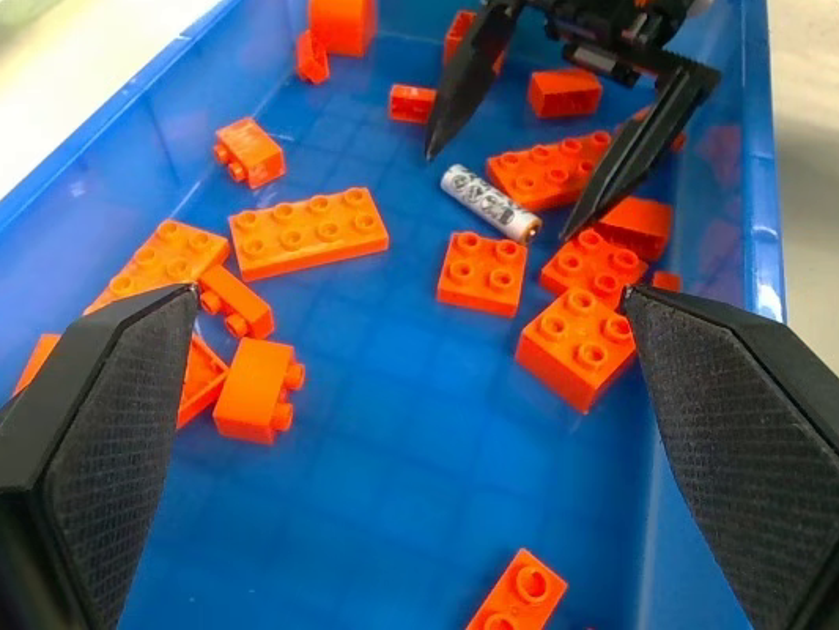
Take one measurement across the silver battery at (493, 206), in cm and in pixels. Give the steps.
Real size ≈ 4.6 cm
Opposite edges: (445, 173), (534, 235)
Size in the image = √((534 − 445)² + (235 − 173)²) = 108 px
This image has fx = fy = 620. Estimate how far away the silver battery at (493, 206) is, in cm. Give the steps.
Distance from the camera = focal length × real size ÷ size in the image = 620 × 4.6 ÷ 108 = 26.4 cm
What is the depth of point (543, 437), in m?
0.20
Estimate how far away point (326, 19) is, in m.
0.34
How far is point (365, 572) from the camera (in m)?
0.18
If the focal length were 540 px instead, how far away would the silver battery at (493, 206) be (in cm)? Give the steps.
Distance from the camera = focal length × real size ÷ size in the image = 540 × 4.6 ÷ 108 = 23.0 cm
